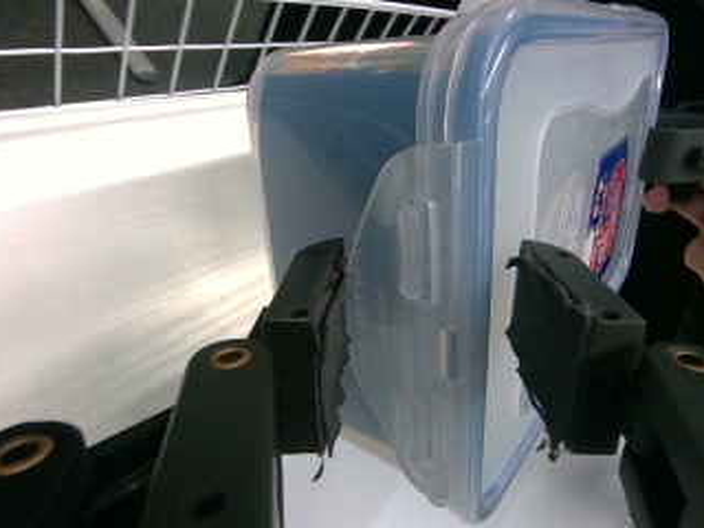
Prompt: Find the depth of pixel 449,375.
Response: It's 11.0 centimeters away.

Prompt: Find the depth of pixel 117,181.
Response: It's 42.4 centimeters away.

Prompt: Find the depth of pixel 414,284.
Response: It's 10.6 centimeters away.

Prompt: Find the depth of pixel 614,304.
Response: It's 7.3 centimeters away.

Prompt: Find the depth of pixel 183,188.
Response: It's 45.5 centimeters away.

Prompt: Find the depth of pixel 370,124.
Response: It's 10.5 centimeters away.

